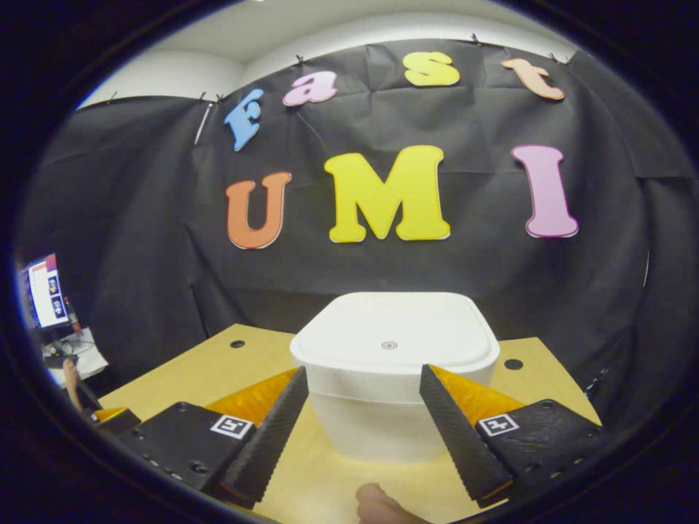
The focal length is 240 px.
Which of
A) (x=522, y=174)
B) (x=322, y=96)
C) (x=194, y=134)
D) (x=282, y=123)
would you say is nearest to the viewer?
(x=522, y=174)

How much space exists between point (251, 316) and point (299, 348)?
2.509ft

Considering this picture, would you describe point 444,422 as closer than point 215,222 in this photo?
Yes

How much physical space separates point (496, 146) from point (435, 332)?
62.2cm

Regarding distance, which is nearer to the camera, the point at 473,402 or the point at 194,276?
the point at 473,402

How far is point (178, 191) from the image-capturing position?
0.810 m

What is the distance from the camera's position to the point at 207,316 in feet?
3.097

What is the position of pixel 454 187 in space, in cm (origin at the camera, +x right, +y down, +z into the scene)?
(27.9, -23.2, 55.4)

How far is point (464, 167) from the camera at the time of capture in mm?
533

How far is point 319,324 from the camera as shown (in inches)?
9.82

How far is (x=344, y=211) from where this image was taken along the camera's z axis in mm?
674

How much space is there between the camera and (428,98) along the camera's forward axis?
0.527 metres

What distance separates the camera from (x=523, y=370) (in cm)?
41.2

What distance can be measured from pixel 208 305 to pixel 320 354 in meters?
0.986

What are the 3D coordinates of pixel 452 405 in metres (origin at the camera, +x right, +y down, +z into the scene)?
(0.049, 0.079, 0.085)

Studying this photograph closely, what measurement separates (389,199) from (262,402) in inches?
24.42

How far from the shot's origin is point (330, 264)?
0.711m

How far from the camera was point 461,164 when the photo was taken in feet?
1.756

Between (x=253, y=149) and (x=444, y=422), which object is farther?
(x=253, y=149)

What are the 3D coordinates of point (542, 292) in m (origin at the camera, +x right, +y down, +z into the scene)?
(0.546, 0.095, 0.490)

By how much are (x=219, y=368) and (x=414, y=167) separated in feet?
2.907

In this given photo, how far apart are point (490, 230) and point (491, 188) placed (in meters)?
0.130

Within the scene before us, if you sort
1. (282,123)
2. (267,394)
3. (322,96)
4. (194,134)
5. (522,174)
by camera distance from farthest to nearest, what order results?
(194,134) → (282,123) → (322,96) → (522,174) → (267,394)
